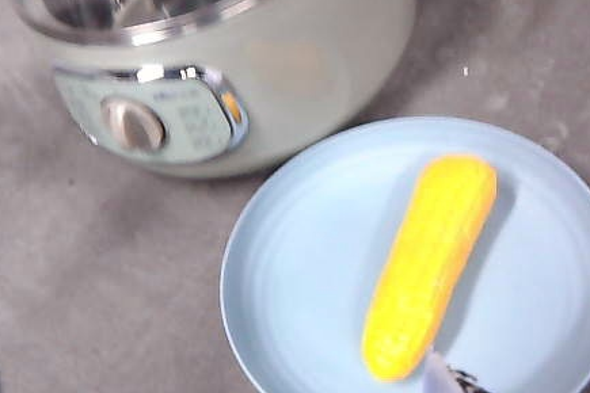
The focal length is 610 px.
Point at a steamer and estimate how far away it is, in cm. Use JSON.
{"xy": [221, 49], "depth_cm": 31.1}
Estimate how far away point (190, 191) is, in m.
0.43
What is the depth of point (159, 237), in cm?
41.7
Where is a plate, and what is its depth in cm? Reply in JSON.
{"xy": [303, 279], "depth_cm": 36.1}
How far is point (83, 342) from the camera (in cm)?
39.4
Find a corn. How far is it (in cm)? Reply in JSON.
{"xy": [431, 266], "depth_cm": 30.3}
